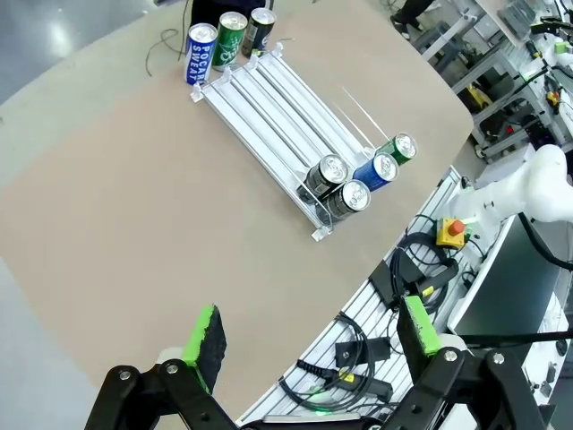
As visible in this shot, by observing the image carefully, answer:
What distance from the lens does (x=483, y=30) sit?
7.460ft

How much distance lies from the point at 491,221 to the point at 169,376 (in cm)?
97.2

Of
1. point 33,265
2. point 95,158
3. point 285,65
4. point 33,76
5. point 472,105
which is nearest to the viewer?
point 33,265

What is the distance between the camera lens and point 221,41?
1.795 ft

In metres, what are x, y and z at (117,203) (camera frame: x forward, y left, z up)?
(0.507, 0.289, 0.026)

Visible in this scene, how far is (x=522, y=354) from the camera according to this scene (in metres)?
0.79

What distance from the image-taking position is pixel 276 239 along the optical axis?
0.58 m

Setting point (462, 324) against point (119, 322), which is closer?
point (119, 322)

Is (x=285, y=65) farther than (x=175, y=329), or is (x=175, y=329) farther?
(x=285, y=65)

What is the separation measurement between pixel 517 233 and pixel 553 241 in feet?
7.48

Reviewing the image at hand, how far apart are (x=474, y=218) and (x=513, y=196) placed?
15.2cm

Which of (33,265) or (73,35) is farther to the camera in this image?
(73,35)

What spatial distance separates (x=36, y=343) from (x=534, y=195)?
1.18m

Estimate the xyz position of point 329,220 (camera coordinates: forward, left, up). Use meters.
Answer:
(0.586, -0.078, -0.003)

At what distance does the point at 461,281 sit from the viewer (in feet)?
2.91

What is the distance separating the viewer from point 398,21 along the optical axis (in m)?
2.28

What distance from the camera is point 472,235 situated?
2.930ft

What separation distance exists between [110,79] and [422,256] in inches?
36.49

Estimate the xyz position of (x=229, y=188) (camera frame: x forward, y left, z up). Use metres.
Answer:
(0.578, 0.101, 0.055)

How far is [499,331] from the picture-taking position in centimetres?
80.0

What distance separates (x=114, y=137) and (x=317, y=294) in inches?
18.74

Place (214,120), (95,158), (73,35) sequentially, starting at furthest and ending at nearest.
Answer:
(73,35), (214,120), (95,158)

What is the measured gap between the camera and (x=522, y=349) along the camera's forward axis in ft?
2.62
